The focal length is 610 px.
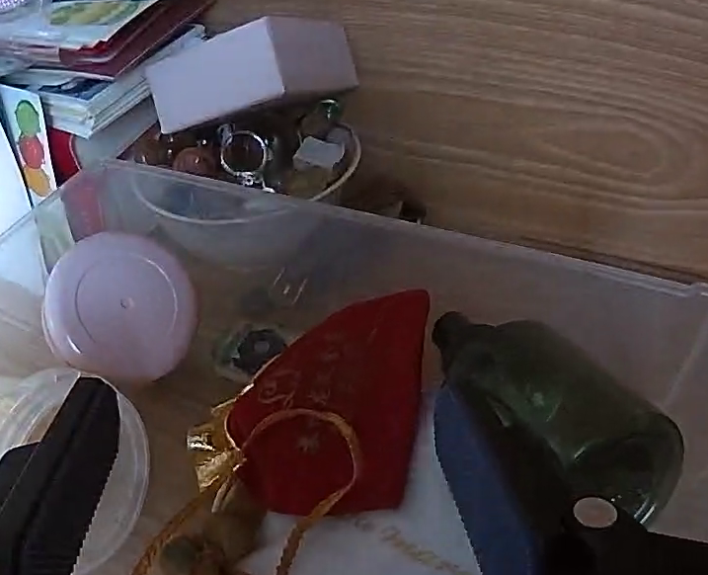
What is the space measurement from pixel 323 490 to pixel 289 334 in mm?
101

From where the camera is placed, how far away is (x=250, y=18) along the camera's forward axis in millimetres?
292

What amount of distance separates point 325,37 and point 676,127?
170 mm

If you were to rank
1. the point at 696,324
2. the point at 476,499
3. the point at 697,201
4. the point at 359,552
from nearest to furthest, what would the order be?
the point at 476,499 → the point at 359,552 → the point at 696,324 → the point at 697,201

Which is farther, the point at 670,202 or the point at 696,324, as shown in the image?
the point at 670,202

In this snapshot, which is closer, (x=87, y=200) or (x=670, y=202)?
(x=87, y=200)

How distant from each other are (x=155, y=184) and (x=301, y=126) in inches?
2.94

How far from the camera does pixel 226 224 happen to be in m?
0.242

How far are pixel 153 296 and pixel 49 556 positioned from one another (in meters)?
0.157

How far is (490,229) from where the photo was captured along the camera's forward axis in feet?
1.050

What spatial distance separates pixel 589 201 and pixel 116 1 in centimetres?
24.2

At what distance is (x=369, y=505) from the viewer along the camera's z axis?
0.491ft

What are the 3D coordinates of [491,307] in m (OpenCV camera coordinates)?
(0.047, 0.007, 0.205)

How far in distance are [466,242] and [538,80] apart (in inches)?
4.58

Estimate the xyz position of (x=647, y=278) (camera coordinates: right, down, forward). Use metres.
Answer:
(0.094, -0.002, 0.179)

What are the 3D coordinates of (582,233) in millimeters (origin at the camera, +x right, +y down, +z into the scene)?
(119, -26, 302)

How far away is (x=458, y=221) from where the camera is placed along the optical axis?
32.4 cm

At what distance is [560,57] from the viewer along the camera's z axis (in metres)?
0.252

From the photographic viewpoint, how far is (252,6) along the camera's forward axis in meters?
0.287

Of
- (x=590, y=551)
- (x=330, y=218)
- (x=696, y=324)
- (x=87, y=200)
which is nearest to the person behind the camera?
(x=590, y=551)

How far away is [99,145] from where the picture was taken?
0.257 meters

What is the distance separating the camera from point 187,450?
213 mm

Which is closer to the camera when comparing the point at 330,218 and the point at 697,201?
the point at 330,218
